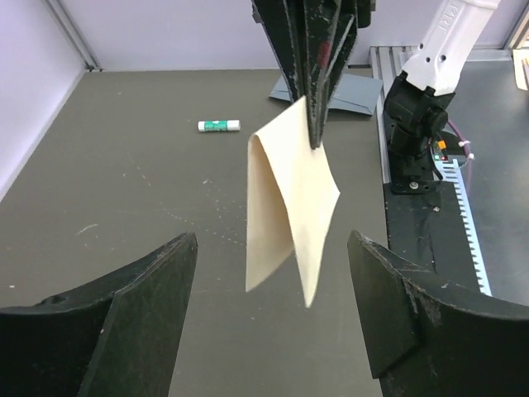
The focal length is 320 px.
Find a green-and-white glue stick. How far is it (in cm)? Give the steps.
Pixel: (228, 124)
Edges: (197, 125), (240, 125)
Size in pixels = 240 − 197 = 43 px
Actual size ≈ 8.5 cm
Depth = focal length × actual size / size in pixels = 320 × 8.5 / 43 = 63.3 cm
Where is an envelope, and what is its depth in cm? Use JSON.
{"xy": [357, 93], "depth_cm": 67.4}
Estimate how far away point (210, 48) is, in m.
0.79
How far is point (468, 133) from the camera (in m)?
0.59
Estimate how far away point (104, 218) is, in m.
0.56
